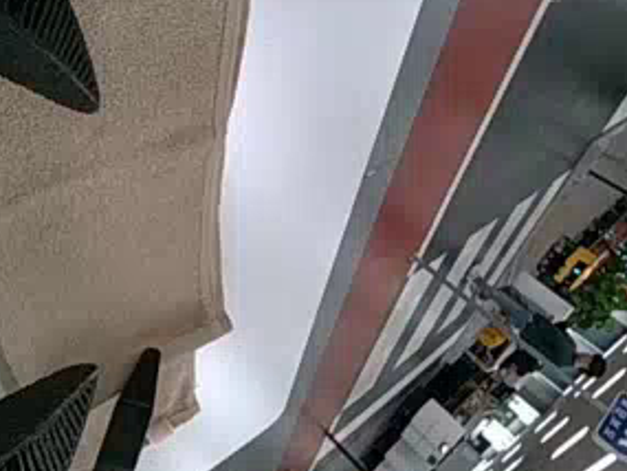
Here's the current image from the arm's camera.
Tell me the distance from the camera to the surface at column 317, row 146. Use a full sentence. Answer: Relative to the camera, the surface at column 317, row 146 sits at a depth of 0.433 m.
Is the surface at column 249, row 254 at a shallower depth than the surface at column 568, row 53? Write 1 for yes and 0 for no. Answer: 1
Which one is closer to the lens, the surface at column 608, row 23 or the surface at column 251, row 304, in this image? Use a full sentence. Answer: Of the surface at column 608, row 23 and the surface at column 251, row 304, the one in front from the camera's view is the surface at column 251, row 304.
What's the camera depth reading for the surface at column 122, row 223? Use a full sentence. Answer: The scene depth at the surface at column 122, row 223 is 0.320 m.
